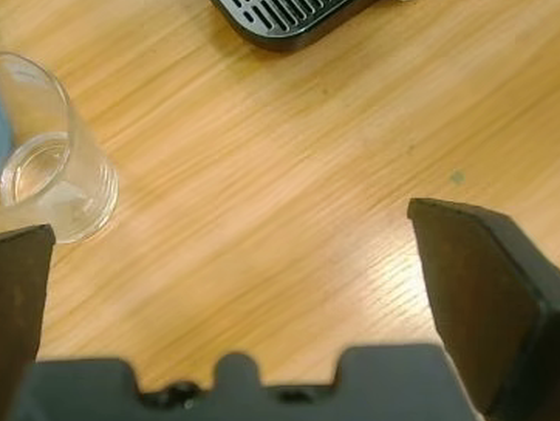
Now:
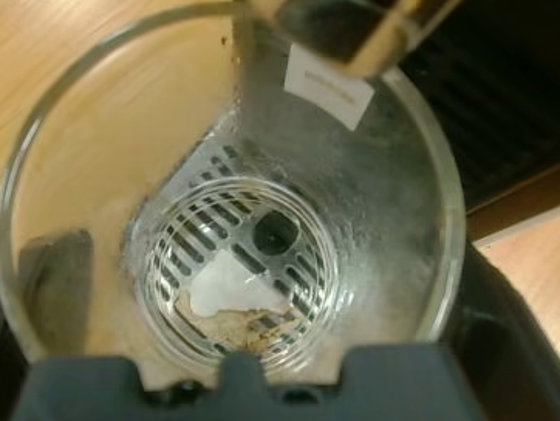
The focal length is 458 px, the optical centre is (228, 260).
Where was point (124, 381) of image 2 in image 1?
on the gripper
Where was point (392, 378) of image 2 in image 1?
on the gripper
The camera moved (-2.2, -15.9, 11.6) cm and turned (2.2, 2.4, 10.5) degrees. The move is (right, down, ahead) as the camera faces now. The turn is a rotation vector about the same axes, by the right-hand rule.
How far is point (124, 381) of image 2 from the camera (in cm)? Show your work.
In image 1: it moves with the camera, so can't triangulate
Estimated depth ~ 5.4 cm
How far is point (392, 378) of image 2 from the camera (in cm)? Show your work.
In image 1: it moves with the camera, so can't triangulate
Estimated depth ~ 5.2 cm
